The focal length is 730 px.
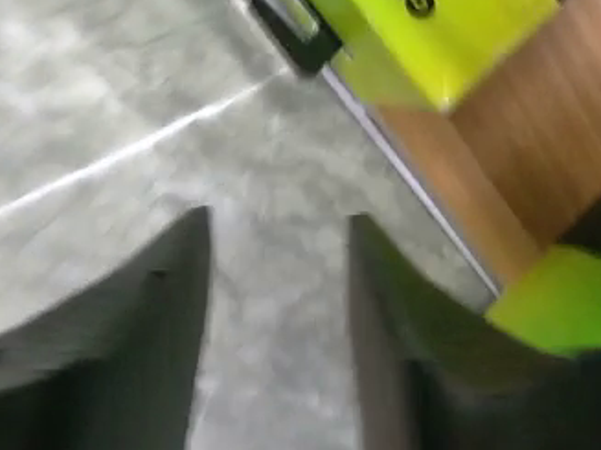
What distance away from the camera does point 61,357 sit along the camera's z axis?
3.04 inches

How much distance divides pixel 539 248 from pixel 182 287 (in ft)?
0.589

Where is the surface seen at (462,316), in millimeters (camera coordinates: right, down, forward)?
(20, 11, 92)

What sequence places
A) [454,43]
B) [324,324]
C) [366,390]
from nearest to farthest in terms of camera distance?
[366,390] < [454,43] < [324,324]

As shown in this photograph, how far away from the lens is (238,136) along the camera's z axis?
23.3cm

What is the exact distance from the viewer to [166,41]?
0.719ft

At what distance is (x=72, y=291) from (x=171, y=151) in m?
0.053

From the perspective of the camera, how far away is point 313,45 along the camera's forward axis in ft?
0.615

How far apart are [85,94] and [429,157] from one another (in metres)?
0.114

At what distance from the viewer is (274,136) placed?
237 millimetres

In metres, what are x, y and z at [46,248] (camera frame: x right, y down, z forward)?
(-0.077, 0.007, 0.222)

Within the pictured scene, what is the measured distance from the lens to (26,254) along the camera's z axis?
0.721ft

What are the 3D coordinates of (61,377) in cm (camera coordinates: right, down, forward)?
(-2.2, 1.4, 6.9)

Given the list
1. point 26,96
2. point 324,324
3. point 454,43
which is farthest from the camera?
point 324,324

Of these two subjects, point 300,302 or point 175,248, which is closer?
point 175,248

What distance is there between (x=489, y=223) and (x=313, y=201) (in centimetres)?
6.5

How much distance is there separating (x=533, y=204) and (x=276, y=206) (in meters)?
0.094

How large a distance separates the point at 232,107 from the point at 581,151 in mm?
130

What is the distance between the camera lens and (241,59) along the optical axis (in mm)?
228

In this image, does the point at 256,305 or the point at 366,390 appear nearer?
the point at 366,390

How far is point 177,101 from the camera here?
0.736ft

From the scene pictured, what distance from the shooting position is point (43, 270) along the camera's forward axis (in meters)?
0.223

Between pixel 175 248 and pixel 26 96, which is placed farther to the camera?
pixel 26 96
